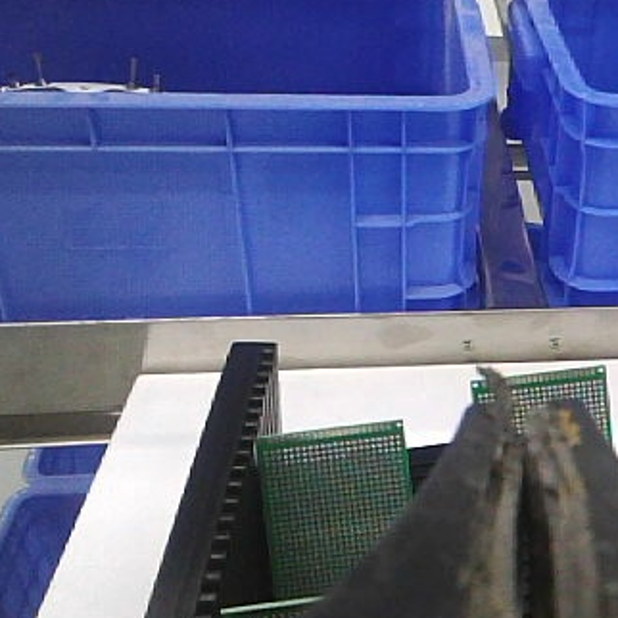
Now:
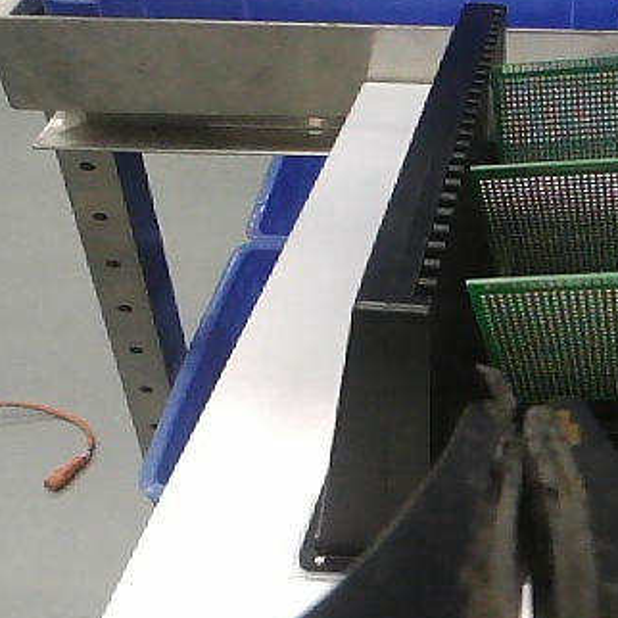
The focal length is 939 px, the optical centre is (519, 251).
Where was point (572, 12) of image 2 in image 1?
[357, 297]
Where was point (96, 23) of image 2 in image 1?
out of view
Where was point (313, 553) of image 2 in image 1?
out of view
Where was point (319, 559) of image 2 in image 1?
out of view
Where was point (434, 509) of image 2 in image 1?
on the gripper
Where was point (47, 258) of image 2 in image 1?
out of view
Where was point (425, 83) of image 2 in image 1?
[206, 370]
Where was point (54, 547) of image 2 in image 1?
out of view
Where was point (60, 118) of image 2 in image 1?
out of view
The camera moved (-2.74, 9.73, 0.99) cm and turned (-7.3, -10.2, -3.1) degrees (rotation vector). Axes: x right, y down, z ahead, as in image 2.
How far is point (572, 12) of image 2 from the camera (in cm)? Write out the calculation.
Same point in image 1: (357, 297)
Lens distortion: small
Corrected for the turn = (357, 297) rotated by (7.3, 10.2, 3.1) degrees = (527, 173)
Parallax in y = 173 − 12 = 161 px
Pixels from centre = 173 − 251 = -78 px
Depth = (focal length × move down − pixels from centre × move ahead) ÷ parallax = (939 × 9.73 − (-78) × 0.99) ÷ 161 = (9136.47 − (-77.22)) ÷ 161 = 9213.69 ÷ 161 = 57.2 cm
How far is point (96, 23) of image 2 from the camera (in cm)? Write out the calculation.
Same point in image 1: out of view, so can't triangulate
Estimated depth ≈ 58.9 cm
